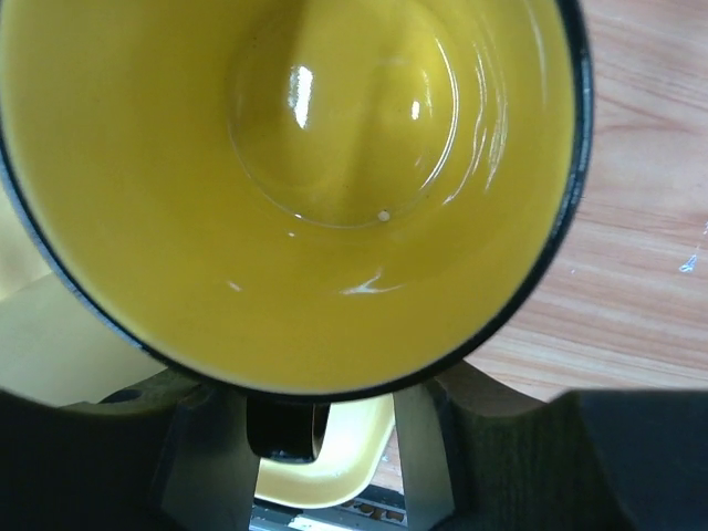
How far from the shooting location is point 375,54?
0.126 metres

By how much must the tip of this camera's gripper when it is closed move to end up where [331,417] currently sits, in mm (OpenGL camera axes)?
(-2, -48, -39)

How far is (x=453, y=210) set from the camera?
0.347 feet

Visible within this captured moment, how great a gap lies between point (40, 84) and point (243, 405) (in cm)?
7.3

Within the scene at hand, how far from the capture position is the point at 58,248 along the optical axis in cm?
6.4

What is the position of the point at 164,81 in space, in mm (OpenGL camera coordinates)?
(-41, 39, -93)

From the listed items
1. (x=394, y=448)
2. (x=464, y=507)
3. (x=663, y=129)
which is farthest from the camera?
(x=394, y=448)

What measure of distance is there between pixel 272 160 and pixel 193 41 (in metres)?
0.042

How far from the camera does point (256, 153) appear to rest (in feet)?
0.437

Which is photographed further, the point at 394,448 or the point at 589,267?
the point at 394,448

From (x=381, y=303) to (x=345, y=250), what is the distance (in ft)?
0.119

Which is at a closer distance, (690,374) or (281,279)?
(281,279)

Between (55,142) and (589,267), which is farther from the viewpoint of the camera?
(589,267)

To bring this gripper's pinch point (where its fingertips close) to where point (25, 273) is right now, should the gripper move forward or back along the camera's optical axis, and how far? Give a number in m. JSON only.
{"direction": "forward", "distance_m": 0.028}

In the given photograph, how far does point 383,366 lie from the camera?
0.230ft

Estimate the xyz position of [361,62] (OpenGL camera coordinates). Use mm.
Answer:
(3, 59, -127)

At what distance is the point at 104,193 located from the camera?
75 millimetres

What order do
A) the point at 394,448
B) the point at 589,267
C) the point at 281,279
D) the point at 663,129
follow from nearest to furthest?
the point at 281,279, the point at 663,129, the point at 589,267, the point at 394,448

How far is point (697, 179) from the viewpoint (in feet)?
0.457

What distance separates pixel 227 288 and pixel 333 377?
0.032 metres

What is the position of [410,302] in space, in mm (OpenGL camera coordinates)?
(12, -8, -83)

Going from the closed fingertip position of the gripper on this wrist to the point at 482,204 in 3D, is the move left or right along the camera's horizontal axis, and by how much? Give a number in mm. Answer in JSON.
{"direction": "right", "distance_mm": 34}

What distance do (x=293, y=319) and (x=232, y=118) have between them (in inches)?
2.87

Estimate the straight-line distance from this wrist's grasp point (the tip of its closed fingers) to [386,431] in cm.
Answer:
6.2

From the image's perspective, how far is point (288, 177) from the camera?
13.6 centimetres

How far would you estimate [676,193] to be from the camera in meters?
0.142

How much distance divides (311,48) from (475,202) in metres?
0.071
